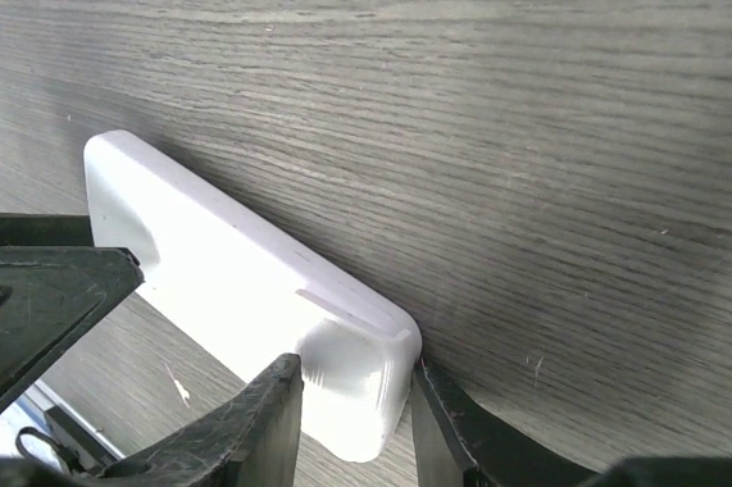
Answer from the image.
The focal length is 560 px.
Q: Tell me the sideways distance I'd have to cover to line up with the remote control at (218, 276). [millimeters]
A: Maybe 42 mm left.
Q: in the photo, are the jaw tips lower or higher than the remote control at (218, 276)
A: The jaw tips are lower in the photo.
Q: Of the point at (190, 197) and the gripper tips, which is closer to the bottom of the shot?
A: The gripper tips are nearer the bottom of the shot than the point at (190, 197).
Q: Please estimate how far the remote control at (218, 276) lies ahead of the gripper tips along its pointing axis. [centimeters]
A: Close to 3.2 cm.
